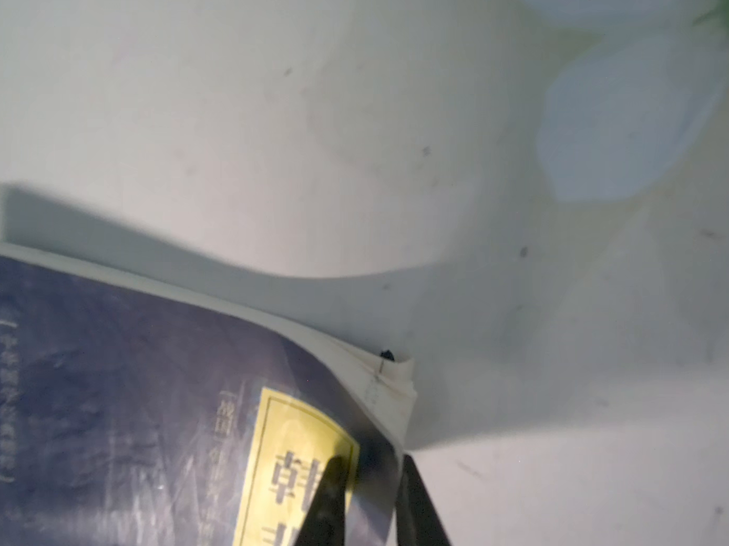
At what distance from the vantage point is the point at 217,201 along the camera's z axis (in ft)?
0.303

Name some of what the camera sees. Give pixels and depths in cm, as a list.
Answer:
- book [125,406]: 9.6 cm

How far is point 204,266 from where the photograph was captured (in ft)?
0.318

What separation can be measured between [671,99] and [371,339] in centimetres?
8.8

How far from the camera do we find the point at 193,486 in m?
0.098

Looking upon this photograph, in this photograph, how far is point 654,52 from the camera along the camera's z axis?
0.261 ft

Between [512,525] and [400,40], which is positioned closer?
[400,40]

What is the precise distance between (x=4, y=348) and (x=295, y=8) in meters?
0.115

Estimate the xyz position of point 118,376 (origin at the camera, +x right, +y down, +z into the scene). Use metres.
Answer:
(-0.067, 0.026, 0.095)

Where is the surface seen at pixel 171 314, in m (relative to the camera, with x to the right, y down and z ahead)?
(-0.049, 0.010, 0.088)

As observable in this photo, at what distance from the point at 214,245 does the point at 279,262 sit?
19mm

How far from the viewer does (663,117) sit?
8.2cm

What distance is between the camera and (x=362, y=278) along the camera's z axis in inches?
3.64

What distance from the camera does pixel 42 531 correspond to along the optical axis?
106 millimetres

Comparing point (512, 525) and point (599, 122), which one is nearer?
point (599, 122)

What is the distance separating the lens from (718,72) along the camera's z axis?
0.261 feet

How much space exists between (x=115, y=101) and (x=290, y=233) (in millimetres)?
56
